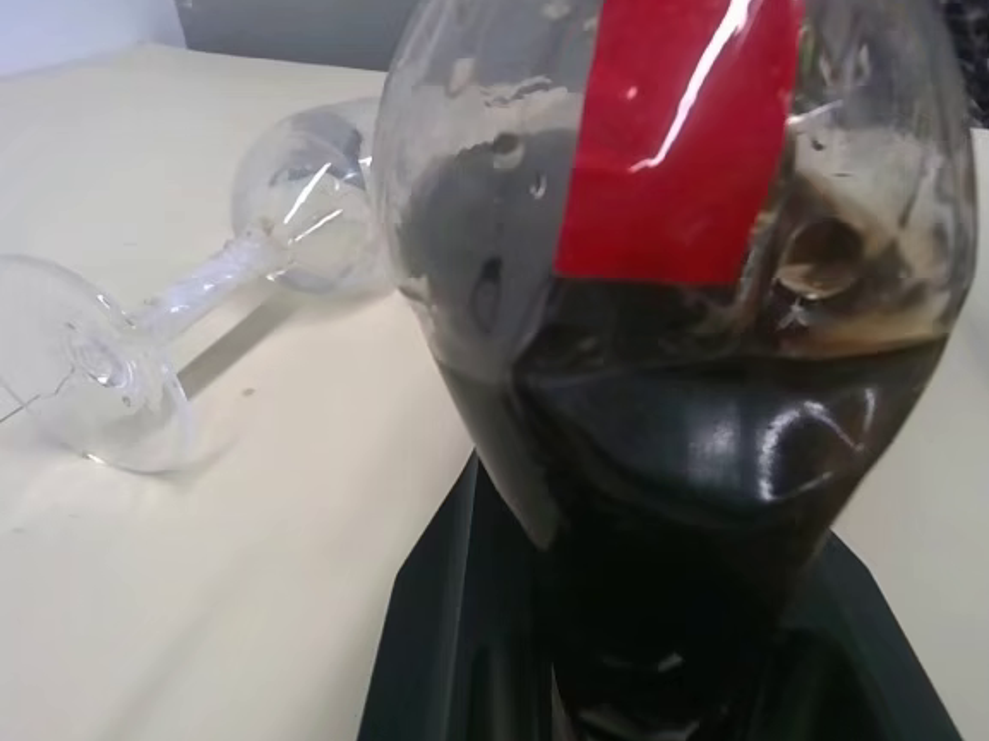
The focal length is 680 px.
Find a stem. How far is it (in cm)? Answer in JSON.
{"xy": [245, 258], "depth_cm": 21.3}
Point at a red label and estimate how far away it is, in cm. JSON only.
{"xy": [629, 223], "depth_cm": 6.2}
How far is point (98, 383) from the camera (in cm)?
18.2
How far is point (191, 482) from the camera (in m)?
0.190
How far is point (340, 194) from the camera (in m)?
0.238
